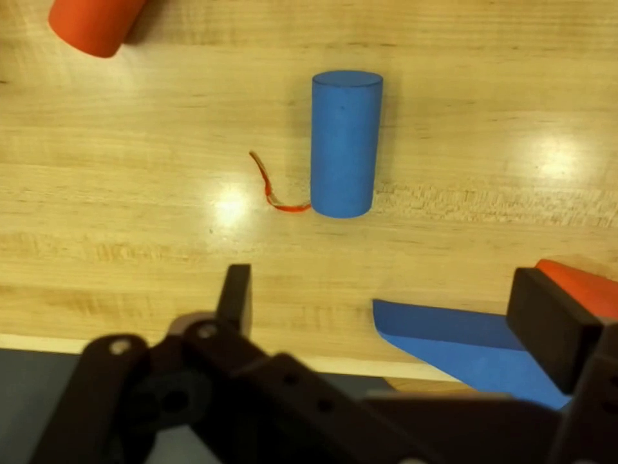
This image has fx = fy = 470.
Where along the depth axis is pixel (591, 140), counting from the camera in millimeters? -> 290
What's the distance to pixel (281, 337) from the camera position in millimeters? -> 388
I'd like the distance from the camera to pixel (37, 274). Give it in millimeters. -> 375
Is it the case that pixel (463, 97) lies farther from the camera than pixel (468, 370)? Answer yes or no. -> no
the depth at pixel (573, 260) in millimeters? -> 332
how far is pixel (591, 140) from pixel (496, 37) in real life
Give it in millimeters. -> 88
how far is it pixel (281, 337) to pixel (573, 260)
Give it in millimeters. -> 223
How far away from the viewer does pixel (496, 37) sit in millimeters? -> 265
